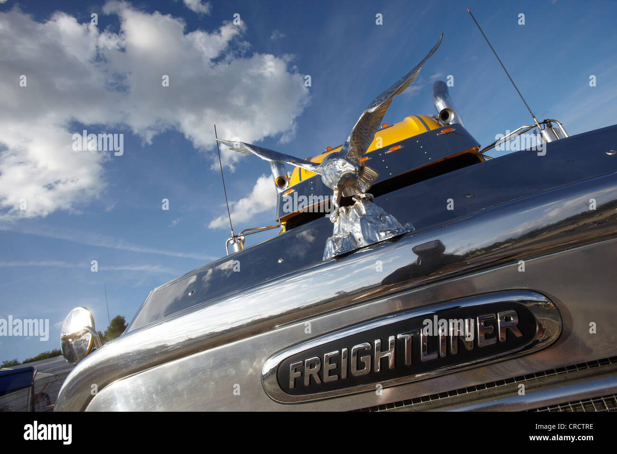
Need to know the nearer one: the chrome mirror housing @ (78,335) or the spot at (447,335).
spot at (447,335)

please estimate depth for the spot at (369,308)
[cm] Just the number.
86.9

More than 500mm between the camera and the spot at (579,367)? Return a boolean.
true

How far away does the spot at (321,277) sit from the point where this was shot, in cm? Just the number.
89.7

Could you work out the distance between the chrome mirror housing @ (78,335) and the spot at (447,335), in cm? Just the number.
123.6

